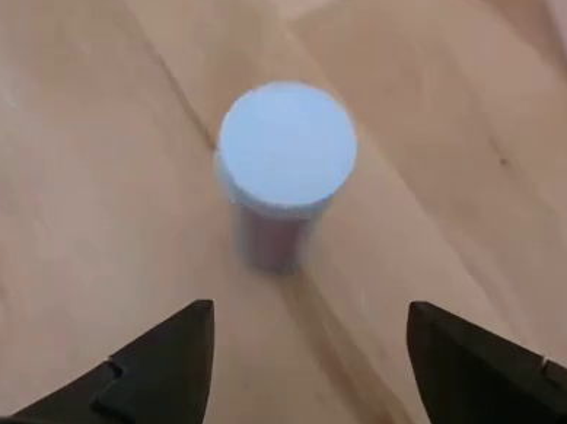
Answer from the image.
<question>Estimate the gripper-frame move that brings the fingertips to the round white cap at (x=286, y=144). I need it in m. Return JSON. Positive means left and down and forward.</question>
<answer>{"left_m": 0.008, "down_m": -0.041, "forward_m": -0.007}</answer>
